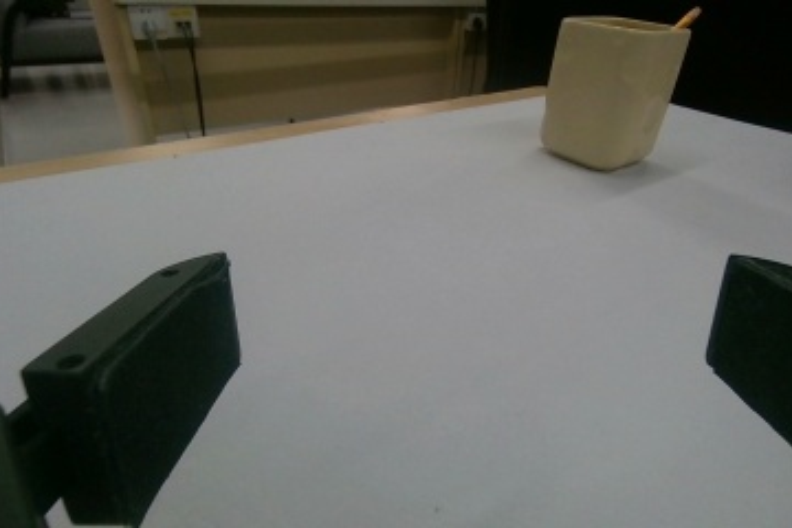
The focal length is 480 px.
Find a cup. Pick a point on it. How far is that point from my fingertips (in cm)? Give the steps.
Where the fingertips would meet: pixel (465, 272), depth ≈ 11.2 cm
Cup: pixel (619, 60), depth ≈ 36.0 cm
Ahead = object depth − fingertip depth = 36.0 − 11.2 = 24.8 cm
Right of the fingertips ≈ 13.9 cm
Down from the fingertips ≈ -15.7 cm
Distance = √(ahead² + right² + down²) = √(24.8² + 13.9² + (-15.7)²) = 32.5 cm
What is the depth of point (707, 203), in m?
0.370
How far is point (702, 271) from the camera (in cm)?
28.5
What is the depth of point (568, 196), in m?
0.364
